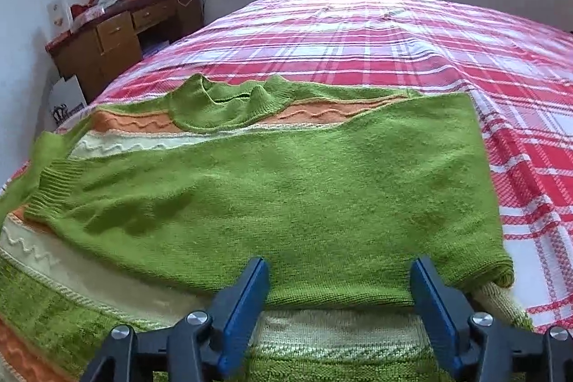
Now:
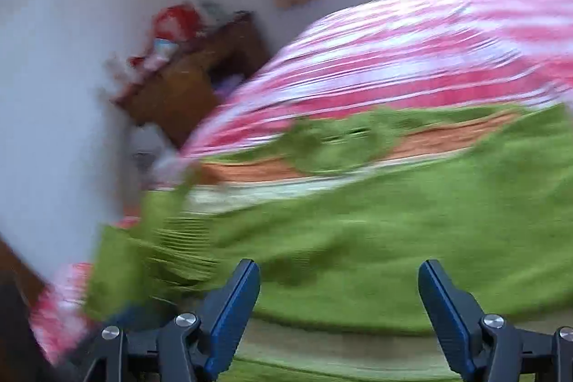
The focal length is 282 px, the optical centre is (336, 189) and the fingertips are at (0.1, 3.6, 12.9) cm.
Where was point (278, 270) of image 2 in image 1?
[126, 215]
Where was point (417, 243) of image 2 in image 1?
[261, 204]
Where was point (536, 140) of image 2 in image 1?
[420, 121]
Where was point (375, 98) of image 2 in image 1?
[279, 70]
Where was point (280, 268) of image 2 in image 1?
[128, 213]
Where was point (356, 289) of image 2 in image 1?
[191, 241]
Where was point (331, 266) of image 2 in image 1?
[173, 216]
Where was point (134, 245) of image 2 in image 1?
[22, 187]
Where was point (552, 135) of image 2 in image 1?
[440, 119]
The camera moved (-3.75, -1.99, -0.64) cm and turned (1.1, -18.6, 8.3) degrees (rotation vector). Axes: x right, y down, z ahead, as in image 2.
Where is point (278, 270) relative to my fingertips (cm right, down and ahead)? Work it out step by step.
In image 1: (126, 215)
Lens distortion: too large to triangulate
Estimated depth ≈ 17.8 cm
Right of the camera ≈ -3.9 cm
Down from the camera ≈ 5.3 cm
From the fingertips = (right, down, depth) - fingertips = (-3.9, 5.3, 17.8) - (0.1, 3.6, 12.9) = (-4.0, 1.7, 4.9) cm
Between the fingers? no
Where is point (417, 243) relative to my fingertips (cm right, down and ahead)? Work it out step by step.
In image 1: (261, 204)
Lens distortion: too large to triangulate
Estimated depth ≈ 16.6 cm
Right of the camera ≈ 5.0 cm
Down from the camera ≈ 3.3 cm
From the fingertips = (right, down, depth) - fingertips = (5.0, 3.3, 16.6) - (0.1, 3.6, 12.9) = (4.9, -0.3, 3.7) cm
Between the fingers? no
